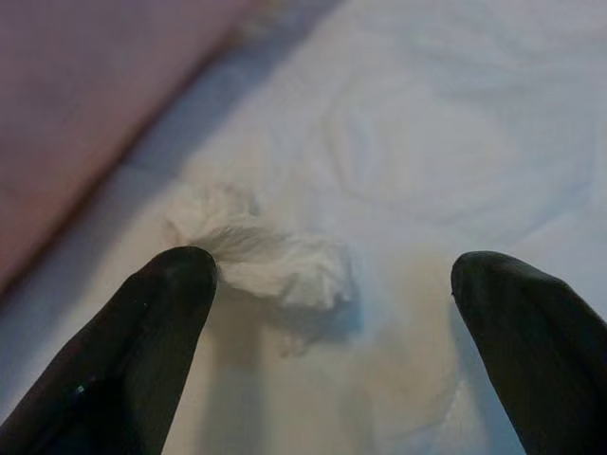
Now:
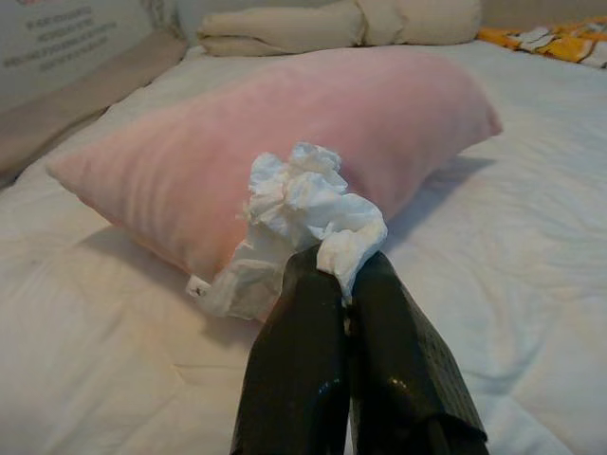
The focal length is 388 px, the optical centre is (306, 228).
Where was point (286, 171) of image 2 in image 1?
moved
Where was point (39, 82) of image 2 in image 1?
out of view
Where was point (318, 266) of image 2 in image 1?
on the gripper
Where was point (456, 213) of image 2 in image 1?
[292, 80]
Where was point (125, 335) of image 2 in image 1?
out of view
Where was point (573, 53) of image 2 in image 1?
out of view
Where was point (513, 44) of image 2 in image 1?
out of view
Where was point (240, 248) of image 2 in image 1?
moved
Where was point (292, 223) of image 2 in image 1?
moved
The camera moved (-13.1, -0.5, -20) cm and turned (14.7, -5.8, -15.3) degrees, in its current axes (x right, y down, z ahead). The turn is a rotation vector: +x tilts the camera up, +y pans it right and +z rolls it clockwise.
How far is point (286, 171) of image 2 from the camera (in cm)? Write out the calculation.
Match in image 1: it moved, so can't triangulate
Depth ≈ 11.0 cm
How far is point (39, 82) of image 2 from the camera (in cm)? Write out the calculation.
Match in image 1: out of view, so can't triangulate
Depth ≈ 64.4 cm
